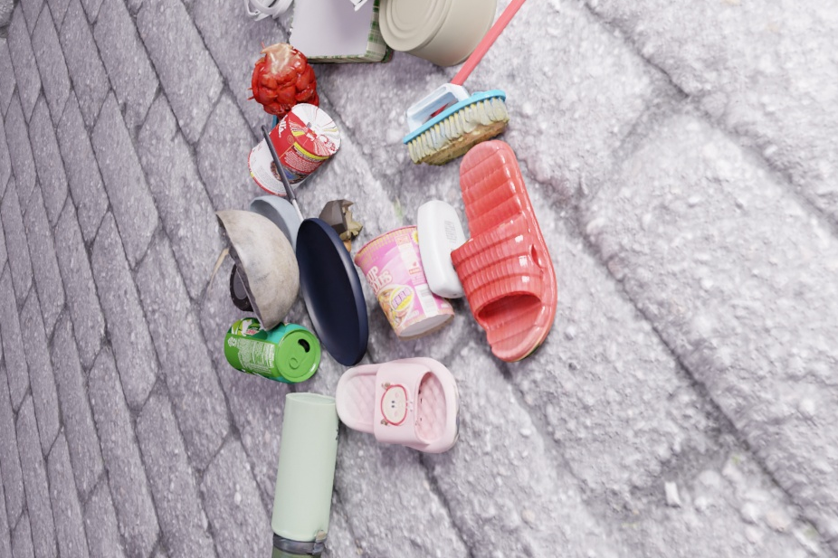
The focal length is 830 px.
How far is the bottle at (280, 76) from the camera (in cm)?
119.9
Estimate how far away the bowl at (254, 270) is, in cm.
113.6
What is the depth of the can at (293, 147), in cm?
119.6
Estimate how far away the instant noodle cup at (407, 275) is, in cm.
96.3
